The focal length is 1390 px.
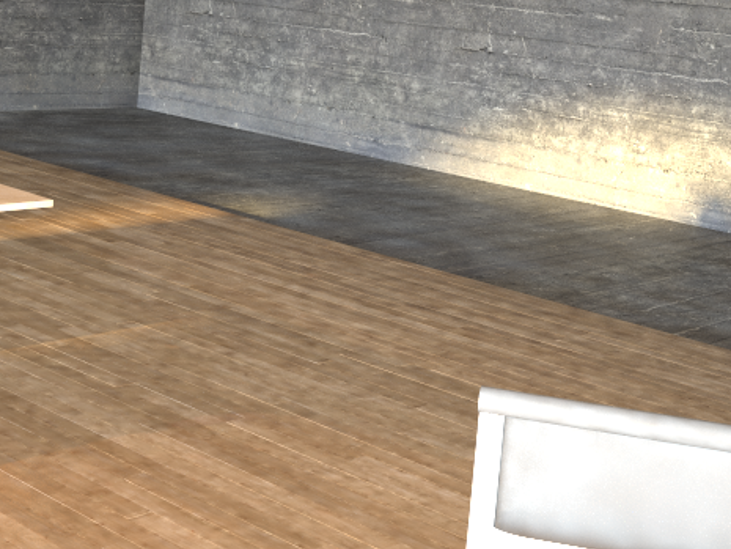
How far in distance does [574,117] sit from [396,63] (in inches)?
64.2

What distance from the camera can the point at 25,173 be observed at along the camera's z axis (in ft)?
27.0

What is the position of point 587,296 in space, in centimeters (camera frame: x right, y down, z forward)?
(107, 10, 685)

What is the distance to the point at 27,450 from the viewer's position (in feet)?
13.0

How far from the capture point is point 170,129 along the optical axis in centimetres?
1134

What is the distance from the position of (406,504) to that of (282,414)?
73 cm

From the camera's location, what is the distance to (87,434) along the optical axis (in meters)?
4.12

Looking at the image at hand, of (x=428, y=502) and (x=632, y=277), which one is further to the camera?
(x=632, y=277)

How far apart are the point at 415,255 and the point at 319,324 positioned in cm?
191

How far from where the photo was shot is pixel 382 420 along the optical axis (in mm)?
4512

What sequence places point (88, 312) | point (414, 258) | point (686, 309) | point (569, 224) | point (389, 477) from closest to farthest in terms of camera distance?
point (389, 477) → point (88, 312) → point (686, 309) → point (414, 258) → point (569, 224)

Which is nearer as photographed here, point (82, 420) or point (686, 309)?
point (82, 420)

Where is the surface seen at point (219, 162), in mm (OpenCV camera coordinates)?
(-1043, -793, 9858)

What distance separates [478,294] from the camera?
631cm

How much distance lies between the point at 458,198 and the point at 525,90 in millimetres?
1105

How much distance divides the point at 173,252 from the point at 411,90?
435 centimetres

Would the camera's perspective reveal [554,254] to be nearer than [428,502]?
No

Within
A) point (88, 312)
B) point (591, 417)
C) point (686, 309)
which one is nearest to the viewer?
point (591, 417)

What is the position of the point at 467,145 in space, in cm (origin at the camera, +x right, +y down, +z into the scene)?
(75, -95, 1023)

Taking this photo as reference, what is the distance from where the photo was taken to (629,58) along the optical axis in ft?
30.4

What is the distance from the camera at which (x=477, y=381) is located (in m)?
5.03

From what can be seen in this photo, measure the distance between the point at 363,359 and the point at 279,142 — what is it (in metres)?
6.23

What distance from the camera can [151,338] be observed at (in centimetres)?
514
